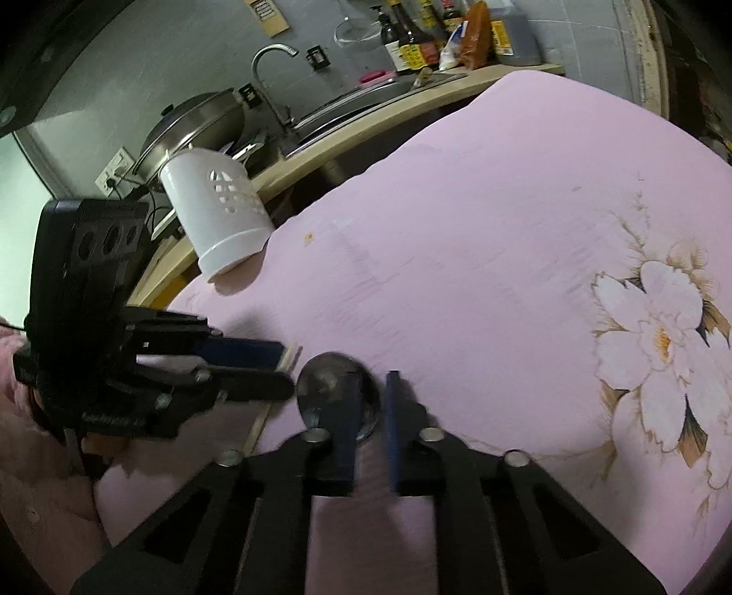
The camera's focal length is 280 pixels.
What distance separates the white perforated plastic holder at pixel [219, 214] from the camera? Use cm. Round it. Around 23 cm
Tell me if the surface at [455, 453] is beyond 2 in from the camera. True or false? True
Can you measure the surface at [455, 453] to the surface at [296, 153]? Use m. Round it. Around 0.50 m
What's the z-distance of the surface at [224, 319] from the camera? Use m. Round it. Around 0.22 m
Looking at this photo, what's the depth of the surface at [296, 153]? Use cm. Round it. Around 43 cm
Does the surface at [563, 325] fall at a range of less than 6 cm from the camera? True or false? False
